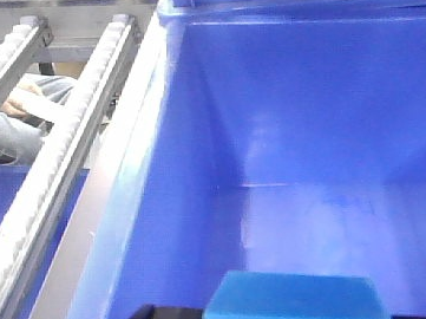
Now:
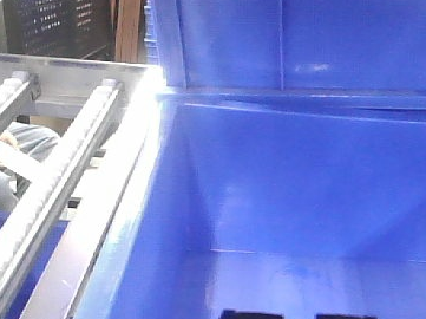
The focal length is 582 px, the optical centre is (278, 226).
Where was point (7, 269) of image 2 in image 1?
[33, 224]
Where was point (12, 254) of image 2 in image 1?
[37, 208]
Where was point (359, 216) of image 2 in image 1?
[399, 133]
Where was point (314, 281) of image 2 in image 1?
[355, 209]
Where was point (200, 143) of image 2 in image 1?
[216, 68]
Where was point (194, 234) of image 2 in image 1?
[221, 170]
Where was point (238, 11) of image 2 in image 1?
out of view
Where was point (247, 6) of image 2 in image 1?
out of view
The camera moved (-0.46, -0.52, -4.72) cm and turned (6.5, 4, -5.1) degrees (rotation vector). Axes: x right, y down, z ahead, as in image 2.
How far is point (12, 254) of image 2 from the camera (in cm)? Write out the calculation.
Match in image 1: (37, 208)
Lens distortion: small
With the camera's turn undone = (37, 208) rotated by (-6.5, -4, 5.1) degrees = (-13, 251)
Shift in x = -13 - 12 = -25 px
Pixels from centre = -13 - 278 = -291 px
Depth = (focal length * move right - pixels from centre * move ahead) / shift = (582 * (-0.46) - (-291) * (-4.72)) / (-25) = (-267.72 - 1373.52) / (-25) = -1641.24 / (-25) = 65.6 cm
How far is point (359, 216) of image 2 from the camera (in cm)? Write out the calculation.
Match in image 1: (399, 133)
Lens distortion: small
With the camera's turn undone = (399, 133) rotated by (-6.5, -4, 5.1) degrees = (361, 209)
Shift in y = 209 - 216 = -7 px, too small to triangulate
Depth by eye ~ 61.1 cm
